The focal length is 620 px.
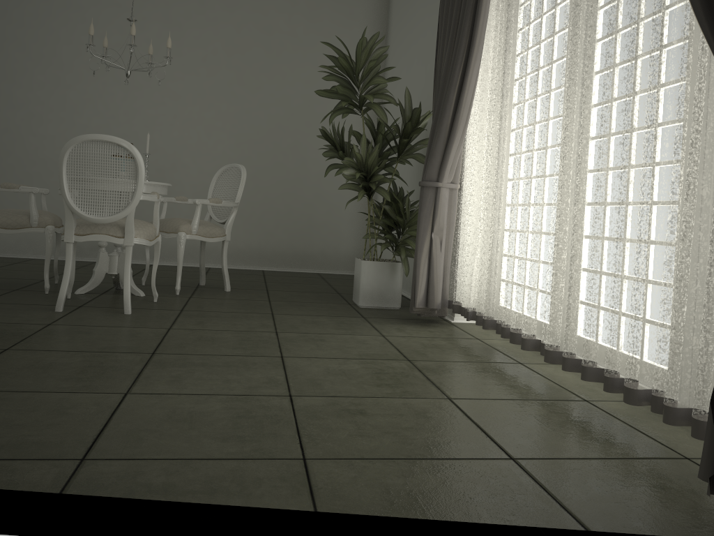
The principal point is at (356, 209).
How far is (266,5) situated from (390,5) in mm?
1433

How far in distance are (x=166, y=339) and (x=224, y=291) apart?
1.91 metres

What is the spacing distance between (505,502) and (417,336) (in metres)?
2.10

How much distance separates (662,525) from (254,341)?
2139 millimetres

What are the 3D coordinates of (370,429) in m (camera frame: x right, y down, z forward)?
(0.04, 0.71, 1.99)

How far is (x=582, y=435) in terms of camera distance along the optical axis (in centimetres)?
208

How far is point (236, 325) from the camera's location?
11.8 feet

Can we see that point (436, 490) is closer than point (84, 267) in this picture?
Yes

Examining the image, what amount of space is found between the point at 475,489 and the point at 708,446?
22.2 inches

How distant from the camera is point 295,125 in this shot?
7069 mm

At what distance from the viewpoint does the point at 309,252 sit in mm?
7099

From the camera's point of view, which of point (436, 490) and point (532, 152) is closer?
point (436, 490)

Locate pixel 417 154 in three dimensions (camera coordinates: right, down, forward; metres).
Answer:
(0.43, -0.40, 4.43)

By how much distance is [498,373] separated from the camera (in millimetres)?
2856

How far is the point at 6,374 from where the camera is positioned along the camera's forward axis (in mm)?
2325

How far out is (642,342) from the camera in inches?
83.5

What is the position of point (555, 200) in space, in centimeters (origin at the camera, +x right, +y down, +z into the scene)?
(92, -4, 284)

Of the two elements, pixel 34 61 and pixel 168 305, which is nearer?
pixel 168 305

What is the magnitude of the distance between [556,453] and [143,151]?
5.89m

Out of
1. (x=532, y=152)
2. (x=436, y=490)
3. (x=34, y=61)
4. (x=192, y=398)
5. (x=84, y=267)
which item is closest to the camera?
(x=436, y=490)

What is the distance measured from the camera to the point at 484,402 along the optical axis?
7.82 ft

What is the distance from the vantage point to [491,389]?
2582 mm

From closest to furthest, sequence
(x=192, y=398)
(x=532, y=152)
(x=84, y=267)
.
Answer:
(x=192, y=398)
(x=532, y=152)
(x=84, y=267)
